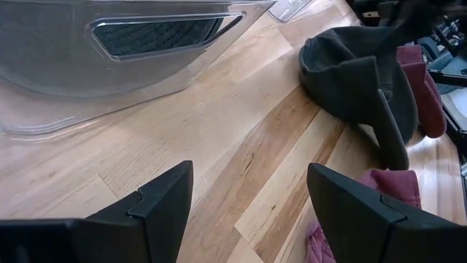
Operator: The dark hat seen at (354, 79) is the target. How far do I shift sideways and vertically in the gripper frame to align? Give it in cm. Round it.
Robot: right 12 centimeters, up 2 centimeters
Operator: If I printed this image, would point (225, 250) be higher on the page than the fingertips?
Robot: no
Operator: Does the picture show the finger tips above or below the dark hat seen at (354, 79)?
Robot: below
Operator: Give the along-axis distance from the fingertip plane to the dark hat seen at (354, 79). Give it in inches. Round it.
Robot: 7 inches
